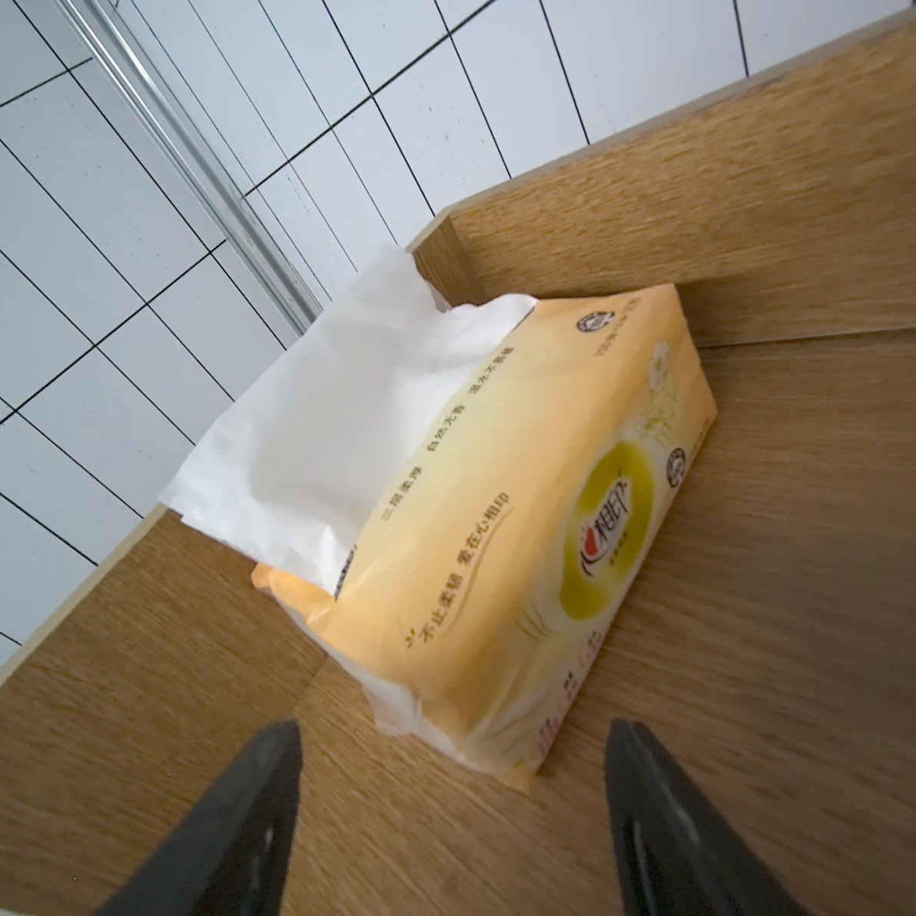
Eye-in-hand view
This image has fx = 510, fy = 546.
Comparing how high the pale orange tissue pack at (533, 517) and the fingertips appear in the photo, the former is higher.
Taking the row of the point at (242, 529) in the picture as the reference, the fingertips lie below it.
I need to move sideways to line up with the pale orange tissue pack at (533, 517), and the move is 0.7 inches to the right.
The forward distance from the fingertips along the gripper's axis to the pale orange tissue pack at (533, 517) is 1.5 inches.
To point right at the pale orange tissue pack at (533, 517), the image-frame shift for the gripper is up.
